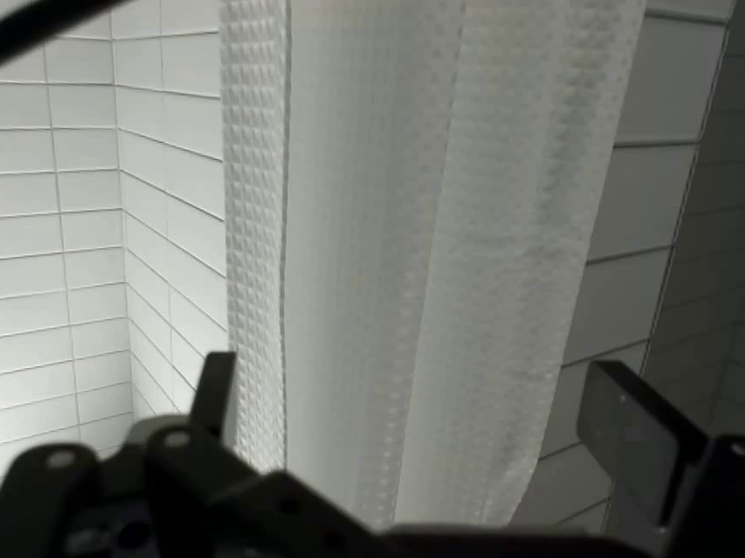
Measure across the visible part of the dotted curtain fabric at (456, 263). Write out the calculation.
Physical size ≈ 20.0 cm
Edges: (229, 263), (584, 263)
Size in the image = 584 - 229 = 355 px
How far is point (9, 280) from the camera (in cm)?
115.7
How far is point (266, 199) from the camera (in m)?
0.311
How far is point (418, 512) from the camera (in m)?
0.424
